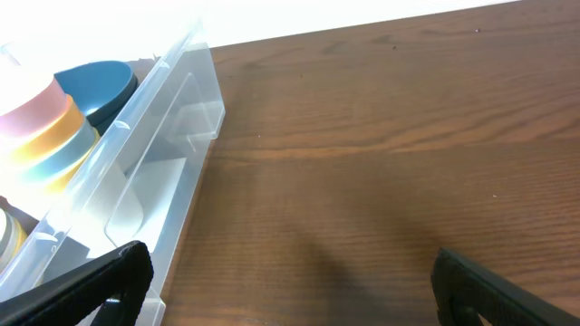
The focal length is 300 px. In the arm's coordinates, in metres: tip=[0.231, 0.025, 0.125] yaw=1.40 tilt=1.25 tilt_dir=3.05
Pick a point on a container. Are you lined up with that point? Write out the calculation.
Container: pixel (111, 198)
Spot straight below the gripper: below the image
Gap right in the image ≈ -0.117 m
Gap up in the image ≈ 0.069 m
Image right, in the arm's axes = (cos(yaw), sin(yaw)) = (cos(1.40), sin(1.40)) = (0.170, 0.985)
Image up, in the arm's axes = (-sin(yaw), cos(yaw)) = (-0.985, 0.170)
Move = gap right * image right + gap up * image up = -0.117 * (0.170, 0.985) + 0.069 * (-0.985, 0.170) = (-0.088, -0.104) m
New position = tip + move = (0.231, 0.025) + (-0.088, -0.104) = (0.143, -0.079) m
Length of the move = sqrt((-0.088)^2 + (-0.104)^2) = 0.136 m
Lined up (within 0.02 m)? 0.136 >= 0.02, so no
